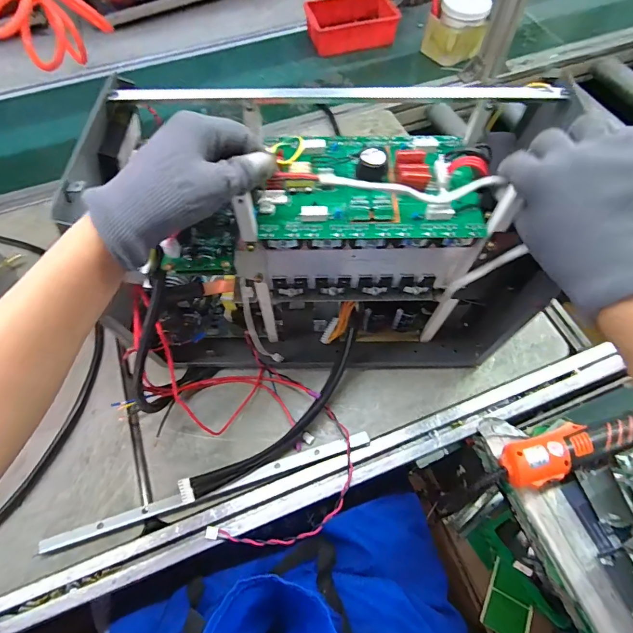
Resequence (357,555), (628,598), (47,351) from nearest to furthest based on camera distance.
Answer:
1. (47,351)
2. (628,598)
3. (357,555)

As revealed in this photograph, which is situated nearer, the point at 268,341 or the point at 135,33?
the point at 268,341

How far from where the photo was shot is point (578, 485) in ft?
1.472

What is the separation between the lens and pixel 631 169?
24.7 centimetres

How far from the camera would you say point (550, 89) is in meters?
0.349

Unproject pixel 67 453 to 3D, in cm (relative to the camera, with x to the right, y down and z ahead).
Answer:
(-32.4, 17.8, 50.0)

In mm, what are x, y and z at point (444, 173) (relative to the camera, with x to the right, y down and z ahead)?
(118, -132, 356)

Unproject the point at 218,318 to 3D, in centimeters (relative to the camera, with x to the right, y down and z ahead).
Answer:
(-14.3, 0.3, 56.2)

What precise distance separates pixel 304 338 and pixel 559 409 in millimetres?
350

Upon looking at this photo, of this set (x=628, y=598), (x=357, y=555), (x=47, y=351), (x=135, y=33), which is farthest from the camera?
(x=135, y=33)

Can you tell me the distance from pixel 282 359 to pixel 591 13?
1.259 metres

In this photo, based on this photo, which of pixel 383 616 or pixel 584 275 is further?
pixel 383 616

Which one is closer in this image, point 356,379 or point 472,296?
point 472,296

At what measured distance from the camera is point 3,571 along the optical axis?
44.4 cm

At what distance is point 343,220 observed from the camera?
0.346 meters

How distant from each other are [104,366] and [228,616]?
39.7 centimetres

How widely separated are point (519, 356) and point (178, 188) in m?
0.499

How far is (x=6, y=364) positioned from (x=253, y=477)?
323 mm

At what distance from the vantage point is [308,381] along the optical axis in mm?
539

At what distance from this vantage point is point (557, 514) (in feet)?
1.434

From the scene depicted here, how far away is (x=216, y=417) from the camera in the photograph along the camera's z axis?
519mm

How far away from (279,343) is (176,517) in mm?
249

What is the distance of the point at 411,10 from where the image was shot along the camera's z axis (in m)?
0.969
